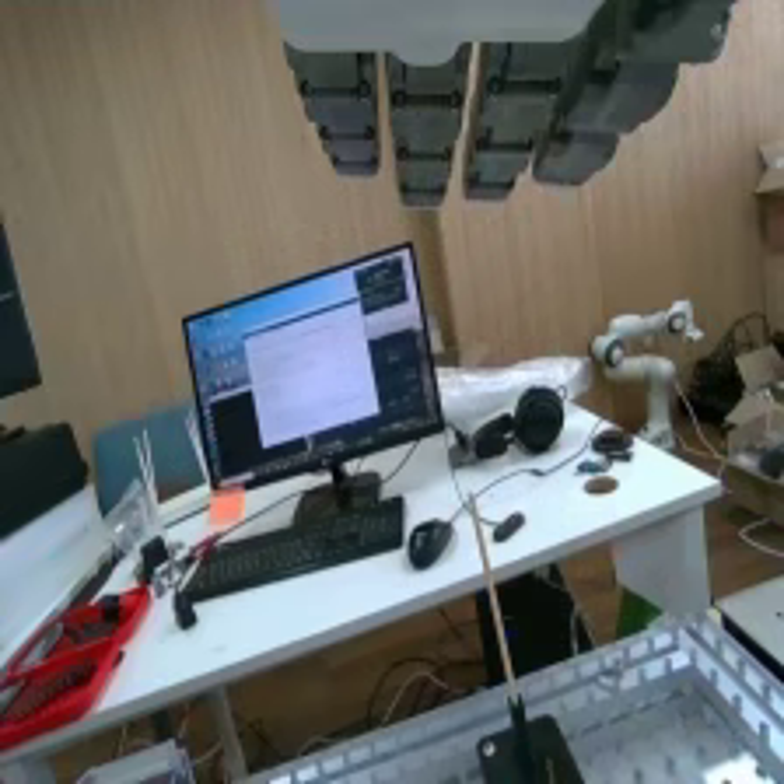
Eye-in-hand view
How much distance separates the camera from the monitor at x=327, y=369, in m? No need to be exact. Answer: That's 1.07 m.
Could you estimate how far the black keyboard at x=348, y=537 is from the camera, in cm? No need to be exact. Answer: Somewhere near 92 cm.
